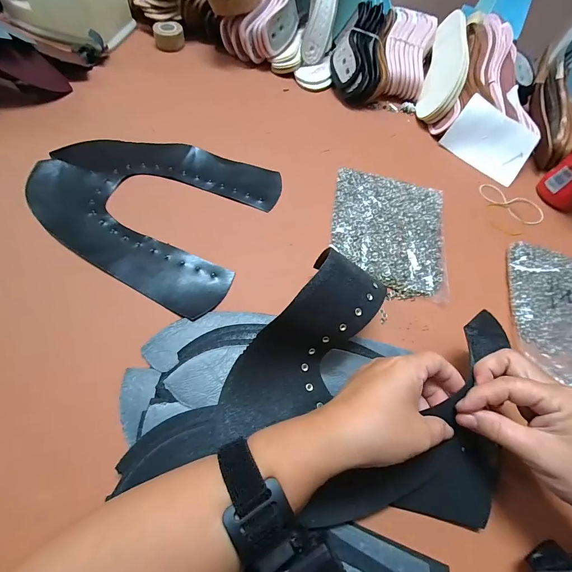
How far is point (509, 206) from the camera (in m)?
0.467
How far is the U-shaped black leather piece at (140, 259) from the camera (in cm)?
38.9
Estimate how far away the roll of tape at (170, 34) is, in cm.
55.5
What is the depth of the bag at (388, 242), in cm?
40.4
